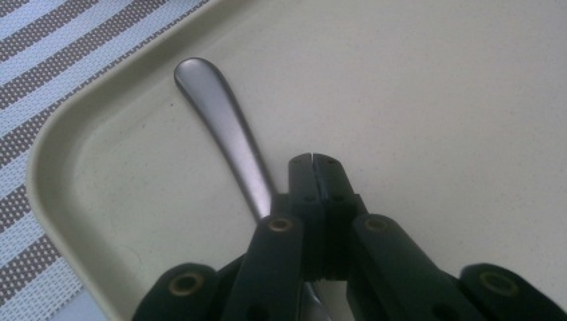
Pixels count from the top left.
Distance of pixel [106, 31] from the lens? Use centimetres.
Approximately 13.4 centimetres.
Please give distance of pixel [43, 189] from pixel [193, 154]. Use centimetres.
Approximately 5.2 centimetres.
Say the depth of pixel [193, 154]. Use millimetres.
Approximately 112 millimetres.
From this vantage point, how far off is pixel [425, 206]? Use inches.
Approximately 4.3 inches.
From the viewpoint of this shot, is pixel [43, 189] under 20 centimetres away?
Yes.
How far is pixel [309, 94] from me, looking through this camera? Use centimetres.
Approximately 12.2 centimetres.
